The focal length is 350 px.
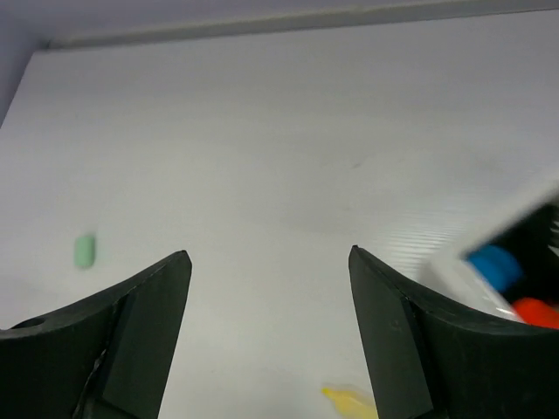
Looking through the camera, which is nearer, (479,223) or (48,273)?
(479,223)

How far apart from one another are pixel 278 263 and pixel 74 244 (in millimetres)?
300

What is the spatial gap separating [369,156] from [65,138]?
47.7 centimetres

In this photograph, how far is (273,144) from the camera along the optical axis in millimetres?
420

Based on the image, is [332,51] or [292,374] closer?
[292,374]

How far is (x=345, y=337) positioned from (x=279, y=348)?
6.7 centimetres

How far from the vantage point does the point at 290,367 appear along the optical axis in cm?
33.8

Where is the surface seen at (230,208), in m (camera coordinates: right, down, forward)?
(-0.061, -0.004, 0.412)

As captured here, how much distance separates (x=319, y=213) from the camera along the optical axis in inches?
14.78

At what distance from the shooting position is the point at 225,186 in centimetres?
42.4

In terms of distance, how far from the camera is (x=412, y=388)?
7.9cm

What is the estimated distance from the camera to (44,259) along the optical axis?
0.48m

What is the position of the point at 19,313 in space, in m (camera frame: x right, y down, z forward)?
(-0.359, 0.140, 0.468)

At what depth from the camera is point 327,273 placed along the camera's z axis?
0.35 m

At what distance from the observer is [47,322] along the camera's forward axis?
0.242 ft

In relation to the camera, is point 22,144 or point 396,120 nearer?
point 396,120

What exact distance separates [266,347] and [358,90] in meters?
0.31

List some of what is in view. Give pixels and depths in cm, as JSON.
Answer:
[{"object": "yellow marker", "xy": [349, 401], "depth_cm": 30.7}, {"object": "mint cap", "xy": [84, 251], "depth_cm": 45.8}]
